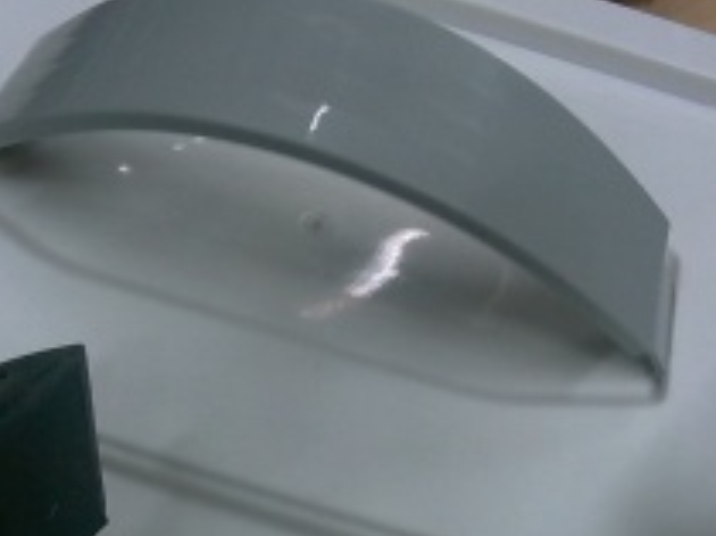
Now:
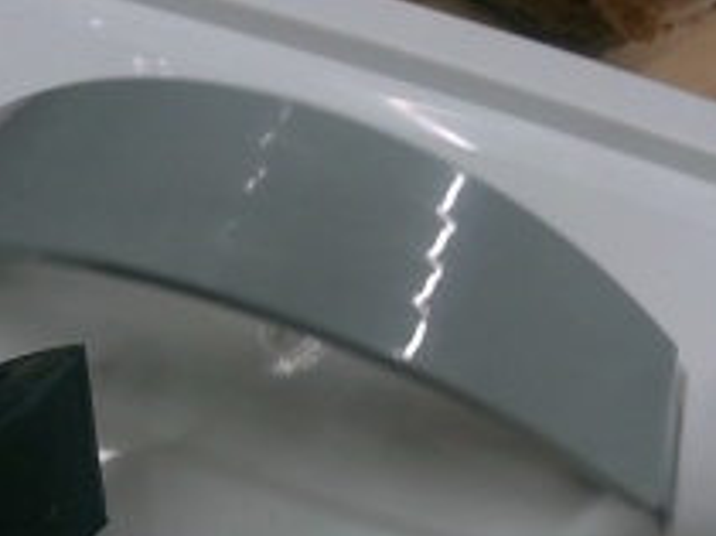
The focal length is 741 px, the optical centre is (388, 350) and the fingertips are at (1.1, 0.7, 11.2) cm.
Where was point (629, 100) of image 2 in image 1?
[628, 31]
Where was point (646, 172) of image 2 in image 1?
[642, 100]
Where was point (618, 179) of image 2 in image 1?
[617, 106]
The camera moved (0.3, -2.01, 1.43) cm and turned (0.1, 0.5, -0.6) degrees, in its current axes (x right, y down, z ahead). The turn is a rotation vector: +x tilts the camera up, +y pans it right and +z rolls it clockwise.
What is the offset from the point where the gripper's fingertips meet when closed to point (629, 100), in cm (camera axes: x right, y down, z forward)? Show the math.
Match in image 1: (628, 31)
Lens distortion: small
Corrected for the turn = (628, 31) rotated by (-0.1, -0.5, 0.6) degrees = (624, 36)
Disparity in y = 36 - 100 = -64 px
Pixels from centre = 36 - 350 = -314 px
Depth = (focal length * move down - pixels from centre * move ahead) / disparity = (741 * (-2.01) - (-314) * 1.43) / (-64) = (-1489.41 - (-449.02)) / (-64) = -1040.39 / (-64) = 16.3 cm
Right of the camera = (x - centre x) * depth / focal length = (629 - 388) * 16.3 / 741 = 5.3 cm
Down from the camera = (y - centre y) * depth / focal length = (100 - 350) * 16.3 / 741 = -5.5 cm
From the fingertips = (right, down, depth) - fingertips = (5.3, -5.5, 16.3) - (1.1, 0.7, 11.2) = (4.2, -6.2, 5.1) cm
Is that point where the fingertips would close? no
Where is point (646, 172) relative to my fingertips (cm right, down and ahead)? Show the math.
Match in image 1: (642, 100)
Lens distortion: small
Corrected for the turn = (642, 100) rotated by (-0.1, -0.5, 0.6) degrees = (637, 105)
Disparity in y = 105 - 172 = -67 px
Pixels from centre = 105 - 350 = -245 px
Depth = (focal length * move down - pixels from centre * move ahead) / disparity = (741 * (-2.01) - (-245) * 1.43) / (-67) = (-1489.41 - (-350.35)) / (-67) = -1139.06 / (-67) = 17.0 cm
Right of the camera = (x - centre x) * depth / focal length = (646 - 388) * 17.0 / 741 = 5.9 cm
Down from the camera = (y - centre y) * depth / focal length = (172 - 350) * 17.0 / 741 = -4.1 cm
From the fingertips = (right, down, depth) - fingertips = (5.9, -4.1, 17.0) - (1.1, 0.7, 11.2) = (4.8, -4.8, 5.8) cm
Is that point where the fingertips would close? no
